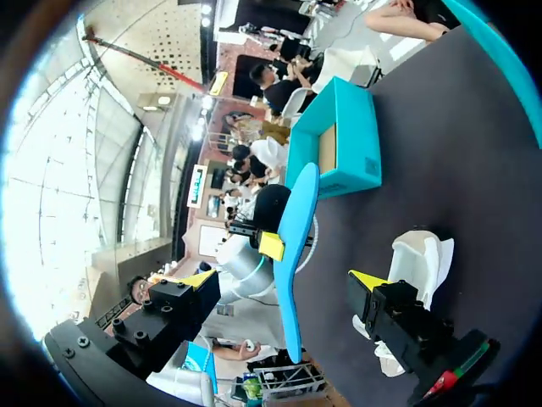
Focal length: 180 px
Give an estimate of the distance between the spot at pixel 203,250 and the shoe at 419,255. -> The vector from the spot at pixel 203,250 to the shoe at 419,255 has a length of 7343 mm.
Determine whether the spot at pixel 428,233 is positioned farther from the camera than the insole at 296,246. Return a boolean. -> True
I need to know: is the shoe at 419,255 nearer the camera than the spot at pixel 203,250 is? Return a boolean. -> True
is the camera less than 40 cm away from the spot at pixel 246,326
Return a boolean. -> False
